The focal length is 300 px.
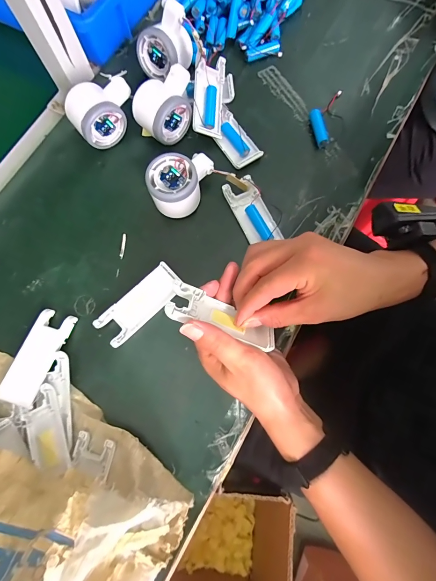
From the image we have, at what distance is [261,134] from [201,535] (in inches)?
43.37

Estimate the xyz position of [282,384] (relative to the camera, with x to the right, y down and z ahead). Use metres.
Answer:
(0.058, 0.084, 0.273)

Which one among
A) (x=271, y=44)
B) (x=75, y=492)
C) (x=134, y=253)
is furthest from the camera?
(x=271, y=44)

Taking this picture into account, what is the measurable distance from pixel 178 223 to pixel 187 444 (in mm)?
253

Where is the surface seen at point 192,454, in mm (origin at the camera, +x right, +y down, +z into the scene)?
(-26, 169, 315)

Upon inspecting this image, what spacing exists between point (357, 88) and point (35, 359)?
1.764 feet

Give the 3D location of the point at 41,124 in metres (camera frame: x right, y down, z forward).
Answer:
(-0.247, -0.234, 0.428)

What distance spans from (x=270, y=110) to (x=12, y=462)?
0.50m

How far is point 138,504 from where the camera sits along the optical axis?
0.24 meters

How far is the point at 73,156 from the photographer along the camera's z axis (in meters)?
0.40

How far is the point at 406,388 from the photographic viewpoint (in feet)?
1.23

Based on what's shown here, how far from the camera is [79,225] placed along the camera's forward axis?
383 mm

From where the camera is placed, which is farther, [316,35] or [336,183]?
[316,35]

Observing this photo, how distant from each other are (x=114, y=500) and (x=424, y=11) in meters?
0.74

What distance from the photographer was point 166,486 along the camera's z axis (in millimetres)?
297

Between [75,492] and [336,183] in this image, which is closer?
[75,492]

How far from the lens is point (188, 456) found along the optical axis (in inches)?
12.36

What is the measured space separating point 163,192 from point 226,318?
0.16 meters

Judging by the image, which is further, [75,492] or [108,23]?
[108,23]

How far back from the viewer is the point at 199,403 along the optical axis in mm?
331

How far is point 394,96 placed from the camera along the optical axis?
41.9 centimetres

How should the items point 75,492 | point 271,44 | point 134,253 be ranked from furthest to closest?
point 271,44 → point 134,253 → point 75,492

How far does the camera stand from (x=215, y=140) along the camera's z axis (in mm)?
402
